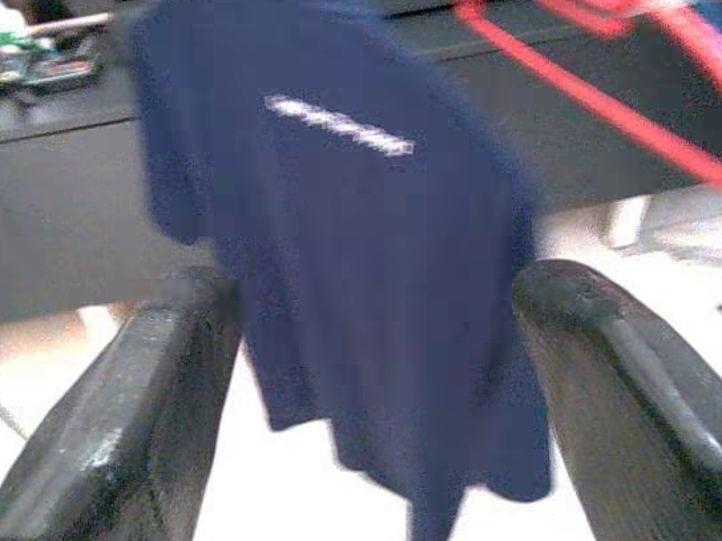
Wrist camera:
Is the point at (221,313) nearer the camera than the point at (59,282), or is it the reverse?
The point at (221,313)

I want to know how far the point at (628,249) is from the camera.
Around 120.7 centimetres

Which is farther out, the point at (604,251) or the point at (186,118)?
The point at (604,251)

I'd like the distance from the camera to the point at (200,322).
Around 7.6 centimetres

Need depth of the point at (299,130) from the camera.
Around 37.4 centimetres

